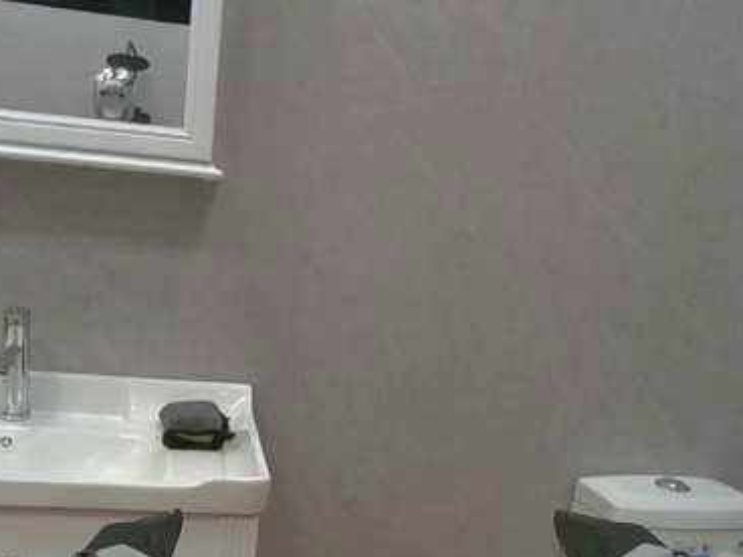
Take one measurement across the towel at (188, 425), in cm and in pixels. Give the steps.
True size ~ 10.7 cm
Edge pixels: (160, 425), (229, 425)
Apparent size = 229 - 160 = 69 px
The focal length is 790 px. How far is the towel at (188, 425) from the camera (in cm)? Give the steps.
Distance from the camera = focal length * true size / apparent size = 790 * 10.7 / 69 = 122.5 cm
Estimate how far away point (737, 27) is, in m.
1.505
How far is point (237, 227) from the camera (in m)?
1.398
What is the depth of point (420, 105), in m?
1.421
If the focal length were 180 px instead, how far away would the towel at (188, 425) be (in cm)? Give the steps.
Distance from the camera = focal length * true size / apparent size = 180 * 10.7 / 69 = 27.9 cm
